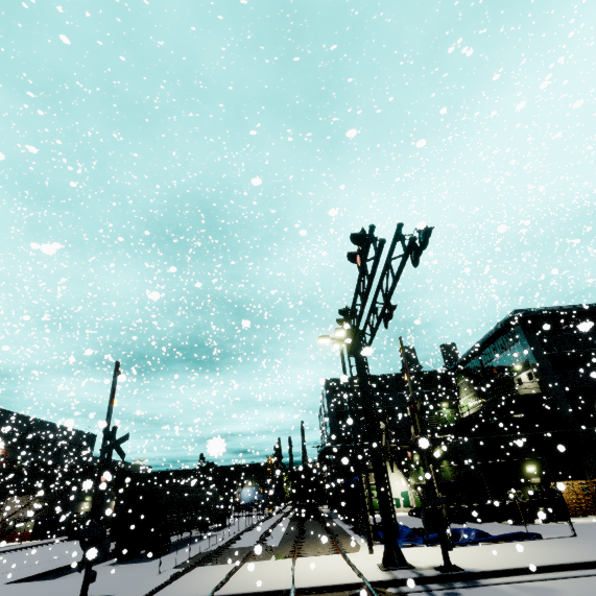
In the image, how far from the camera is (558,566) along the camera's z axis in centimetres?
969

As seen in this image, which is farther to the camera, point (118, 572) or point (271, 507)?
point (271, 507)

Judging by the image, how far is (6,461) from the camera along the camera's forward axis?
39763 mm

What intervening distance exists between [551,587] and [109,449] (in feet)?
46.1

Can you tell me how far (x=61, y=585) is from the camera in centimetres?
1293

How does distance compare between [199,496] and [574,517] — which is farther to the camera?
[199,496]

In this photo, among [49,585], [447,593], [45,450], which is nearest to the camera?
[447,593]

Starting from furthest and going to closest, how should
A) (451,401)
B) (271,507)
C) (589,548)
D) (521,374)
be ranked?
(271,507) > (451,401) > (521,374) > (589,548)

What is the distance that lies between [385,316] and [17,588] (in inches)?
714

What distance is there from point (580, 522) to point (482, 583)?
47.4 ft

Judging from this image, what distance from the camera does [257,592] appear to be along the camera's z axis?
31.5 ft

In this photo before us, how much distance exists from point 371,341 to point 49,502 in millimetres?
47861

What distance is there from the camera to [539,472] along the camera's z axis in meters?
22.8

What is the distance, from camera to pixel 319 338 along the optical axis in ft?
59.9

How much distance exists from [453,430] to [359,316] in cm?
3523

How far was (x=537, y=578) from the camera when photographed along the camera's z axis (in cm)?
926

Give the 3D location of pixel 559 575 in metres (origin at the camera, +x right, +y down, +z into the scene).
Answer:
(7.49, 7.96, 9.30)

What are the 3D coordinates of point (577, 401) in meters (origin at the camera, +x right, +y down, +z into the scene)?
(21.37, 7.98, 25.18)

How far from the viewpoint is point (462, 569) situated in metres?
9.78

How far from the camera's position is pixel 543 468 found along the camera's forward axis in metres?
22.9

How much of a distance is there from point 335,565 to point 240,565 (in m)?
4.06

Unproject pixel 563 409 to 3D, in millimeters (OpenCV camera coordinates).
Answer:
(19869, 8455, 24689)

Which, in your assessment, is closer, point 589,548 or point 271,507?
point 589,548
